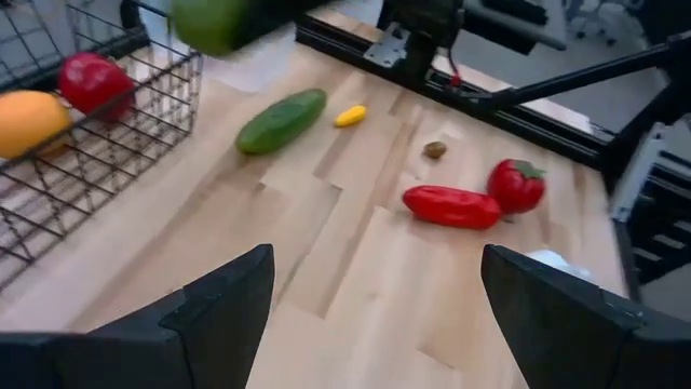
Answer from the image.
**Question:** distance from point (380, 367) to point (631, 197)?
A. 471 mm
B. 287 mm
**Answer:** A

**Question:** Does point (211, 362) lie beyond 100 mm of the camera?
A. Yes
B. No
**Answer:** B

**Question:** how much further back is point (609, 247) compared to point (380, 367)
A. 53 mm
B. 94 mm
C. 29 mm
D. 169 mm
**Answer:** D

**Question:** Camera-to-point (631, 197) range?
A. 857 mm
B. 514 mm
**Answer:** B

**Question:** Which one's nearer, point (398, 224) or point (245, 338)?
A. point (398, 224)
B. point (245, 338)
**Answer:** B

